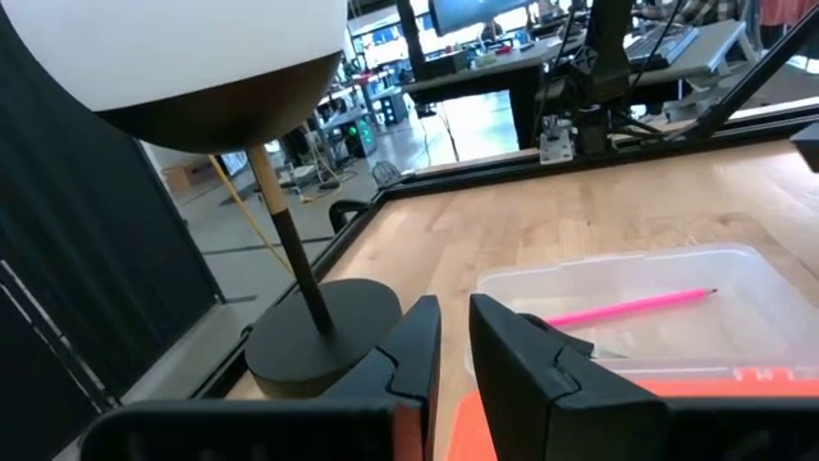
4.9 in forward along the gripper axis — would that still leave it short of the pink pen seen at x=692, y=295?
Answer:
Yep
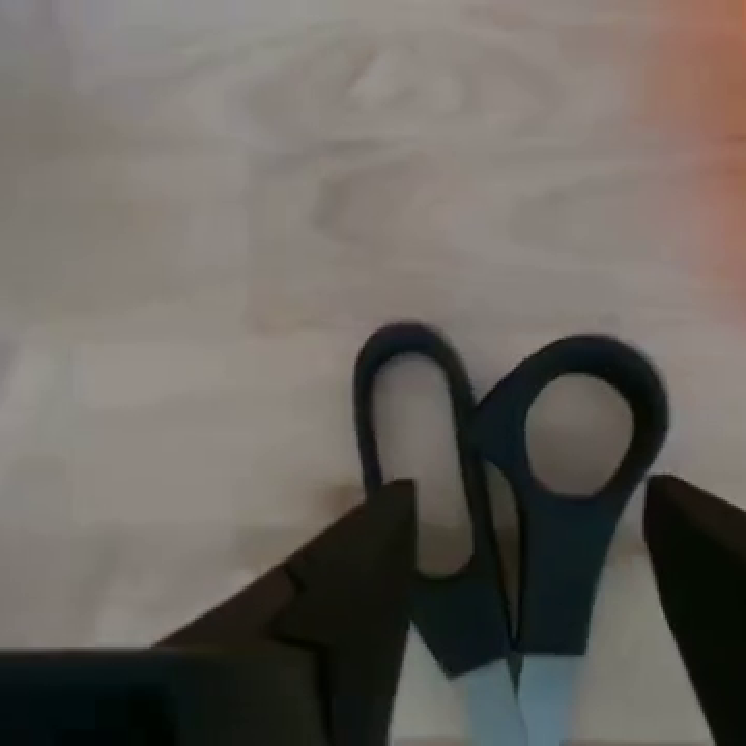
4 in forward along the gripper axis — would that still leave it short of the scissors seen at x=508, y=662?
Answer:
Nope
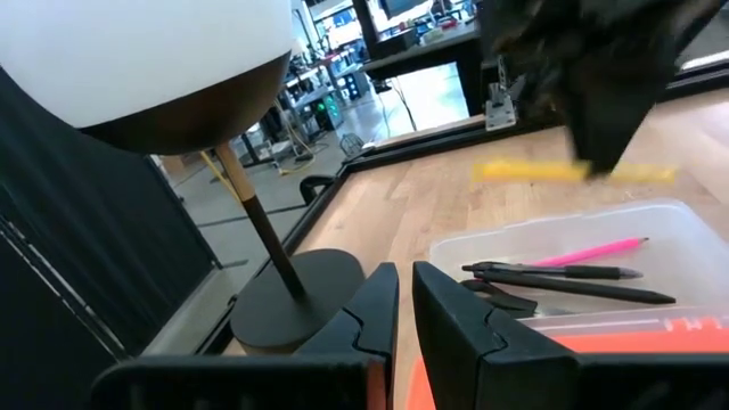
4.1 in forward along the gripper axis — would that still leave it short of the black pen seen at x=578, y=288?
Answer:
Yep
